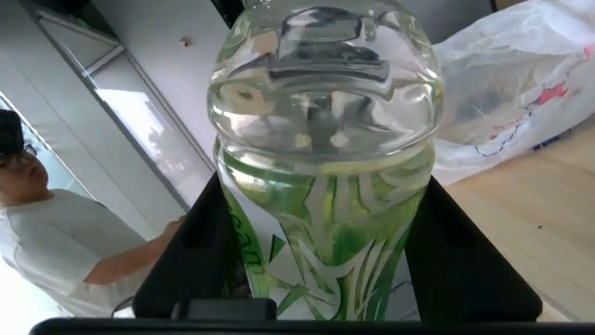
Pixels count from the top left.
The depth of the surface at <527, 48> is 18 in.
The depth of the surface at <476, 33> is 19 in.
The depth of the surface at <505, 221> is 12 in.
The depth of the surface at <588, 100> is 13 in.
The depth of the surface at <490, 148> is 15 in.
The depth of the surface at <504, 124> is 18 in.
